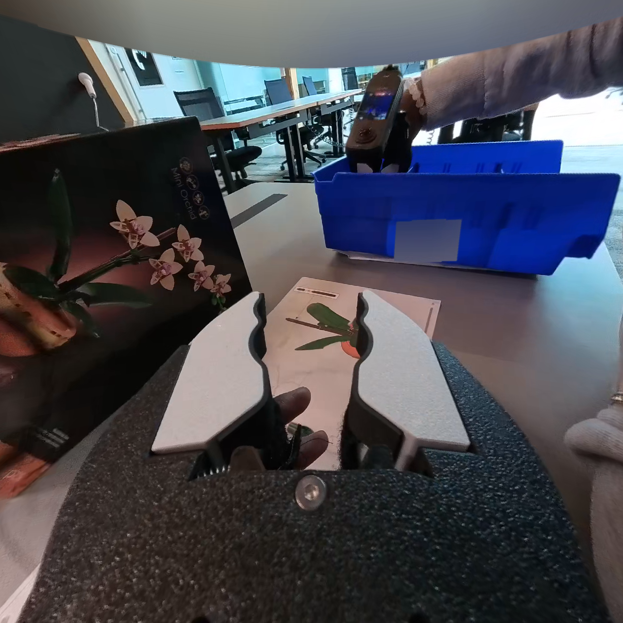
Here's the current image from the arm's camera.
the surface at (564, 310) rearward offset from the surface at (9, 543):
9.0 cm
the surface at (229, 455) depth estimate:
6.6 cm
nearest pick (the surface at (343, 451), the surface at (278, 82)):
the surface at (343, 451)
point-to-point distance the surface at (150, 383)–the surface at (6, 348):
16.5 cm
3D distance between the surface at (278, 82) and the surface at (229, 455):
433.3 cm
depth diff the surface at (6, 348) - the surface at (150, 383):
8.5 cm
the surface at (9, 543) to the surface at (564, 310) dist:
47.2 cm
